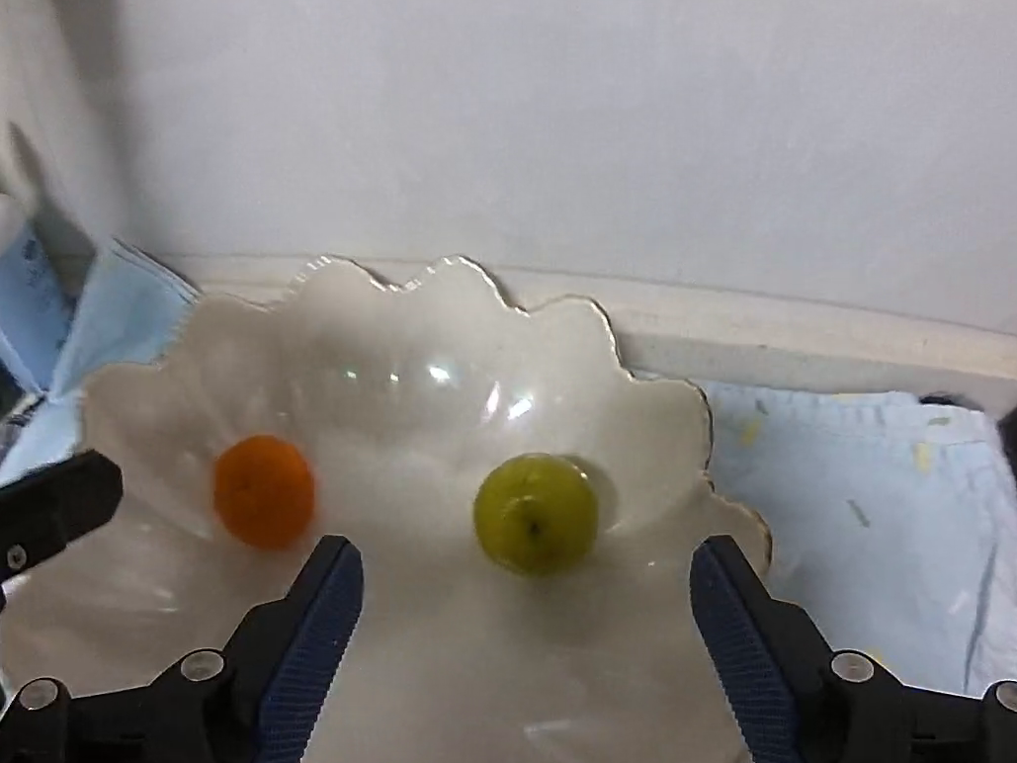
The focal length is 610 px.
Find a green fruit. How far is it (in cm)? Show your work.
Pixel: (537, 512)
Edge pixels: (473, 514), (598, 514)
Span in pixels = 598 − 473 = 125 px
Actual span ≈ 4.6 cm
Distance = focal length × actual span / span in pixels = 610 × 4.6 / 125 = 22.4 cm
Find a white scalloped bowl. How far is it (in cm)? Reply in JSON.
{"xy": [509, 735], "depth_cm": 19.2}
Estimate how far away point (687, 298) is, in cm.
29.0
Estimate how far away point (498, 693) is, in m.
0.206
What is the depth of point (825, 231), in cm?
25.2
